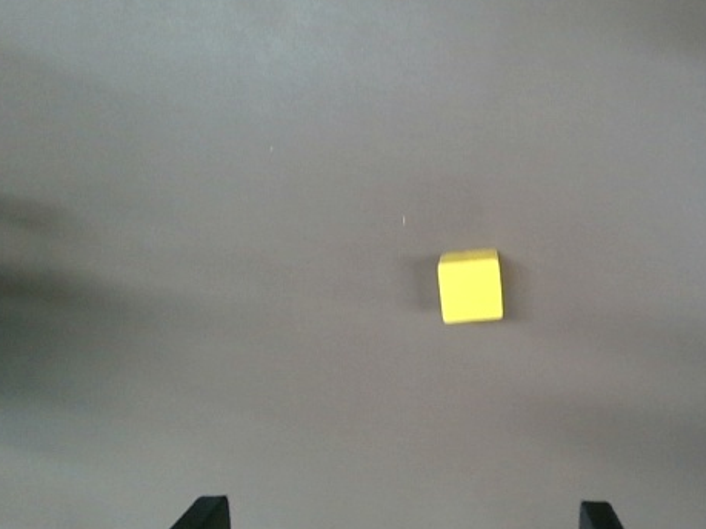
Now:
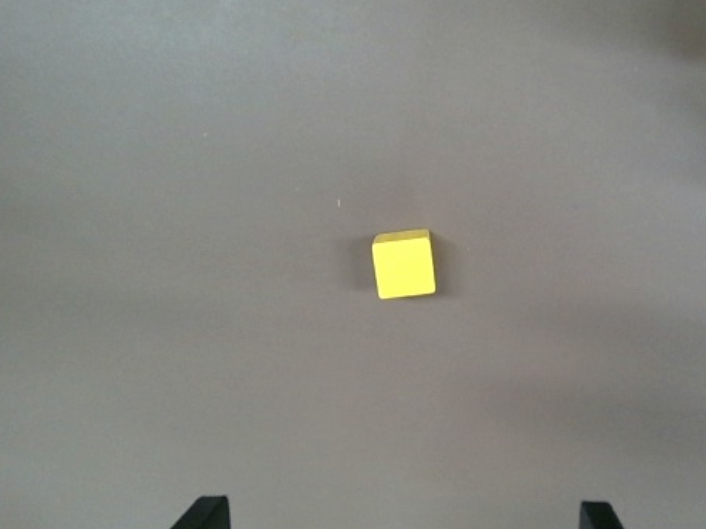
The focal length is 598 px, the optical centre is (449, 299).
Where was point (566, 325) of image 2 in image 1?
[641, 354]
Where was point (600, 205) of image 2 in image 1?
[682, 227]
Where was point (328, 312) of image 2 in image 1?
[389, 333]
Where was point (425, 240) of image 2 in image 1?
[493, 262]
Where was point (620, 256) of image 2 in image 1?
[703, 282]
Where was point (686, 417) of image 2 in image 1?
out of view
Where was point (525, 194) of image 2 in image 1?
[601, 214]
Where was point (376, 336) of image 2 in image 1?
[438, 358]
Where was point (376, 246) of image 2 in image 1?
[441, 267]
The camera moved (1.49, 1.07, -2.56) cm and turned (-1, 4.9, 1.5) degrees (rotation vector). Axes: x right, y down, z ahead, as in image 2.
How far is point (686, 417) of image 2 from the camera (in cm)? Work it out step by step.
Match in image 1: out of view, so can't triangulate
Depth: about 60.2 cm
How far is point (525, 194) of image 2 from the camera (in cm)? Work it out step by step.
Match in image 1: (601, 214)
Lens distortion: small
Corrected for the turn = (601, 214) rotated by (1, -4.9, -1.5) degrees = (546, 202)
Disparity in x = 546 - 525 = 21 px
Pixels from centre = 546 - 449 = 97 px
Depth = (focal length * move right - pixels from centre * move ahead) / disparity = (598 * 1.49 - 97 * (-2.56)) / 21 = (891.02 - (-248.32)) / 21 = 1139.34 / 21 = 54.3 cm
